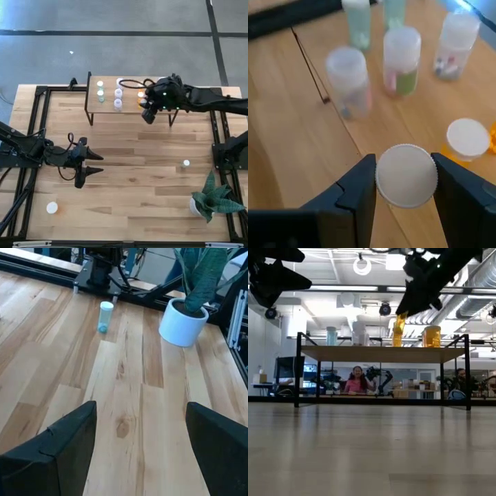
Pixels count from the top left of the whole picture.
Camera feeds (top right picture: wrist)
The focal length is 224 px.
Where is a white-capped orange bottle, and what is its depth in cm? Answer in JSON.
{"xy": [407, 175], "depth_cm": 9.0}
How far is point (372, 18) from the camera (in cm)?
28.5
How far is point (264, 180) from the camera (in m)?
0.331
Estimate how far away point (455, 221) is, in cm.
7.6
